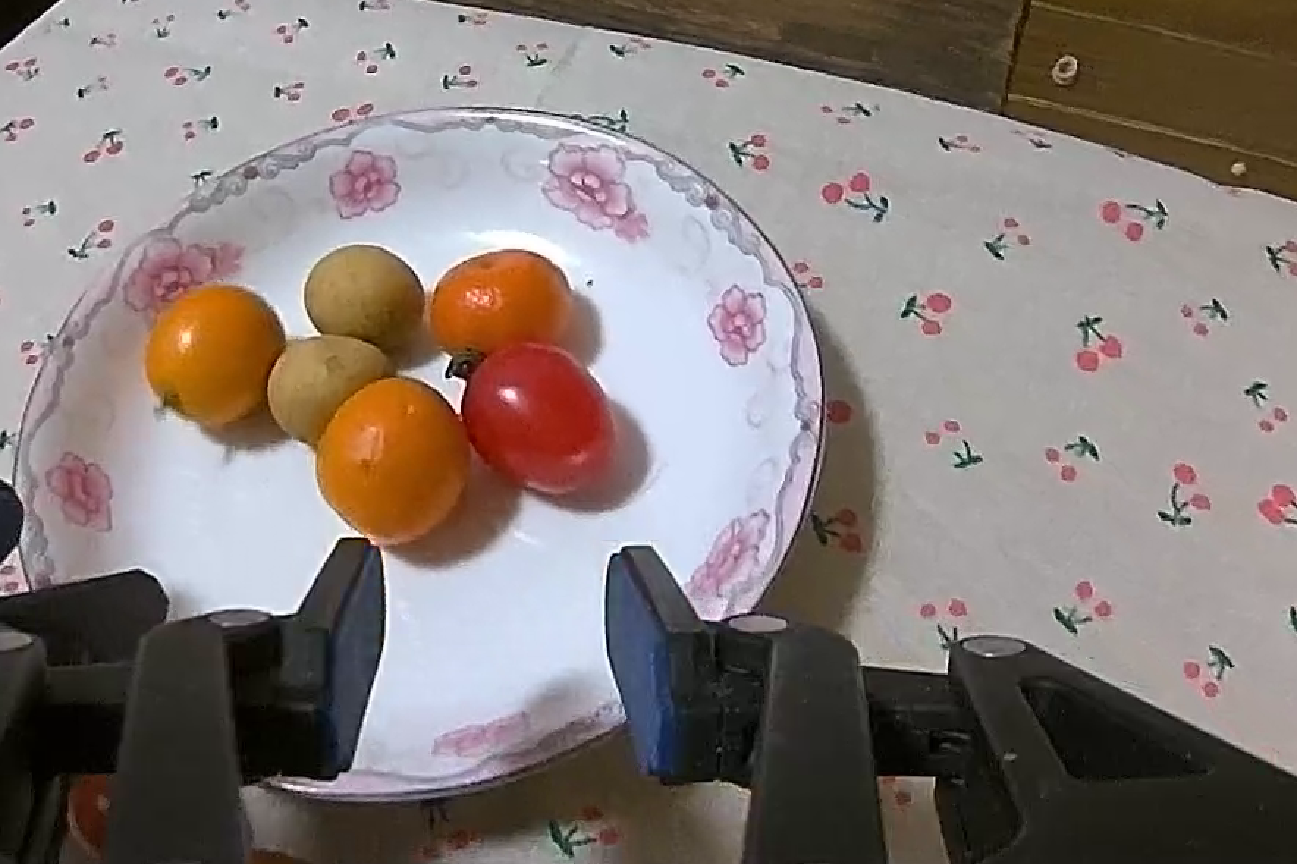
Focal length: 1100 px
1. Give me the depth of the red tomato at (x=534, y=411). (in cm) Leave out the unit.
23.8
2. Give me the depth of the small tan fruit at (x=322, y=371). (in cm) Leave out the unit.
25.4
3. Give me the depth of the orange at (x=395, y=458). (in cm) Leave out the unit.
23.2
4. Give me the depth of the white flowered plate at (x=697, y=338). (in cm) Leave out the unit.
26.4
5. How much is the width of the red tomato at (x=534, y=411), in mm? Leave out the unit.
37
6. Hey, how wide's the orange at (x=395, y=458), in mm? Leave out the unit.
34
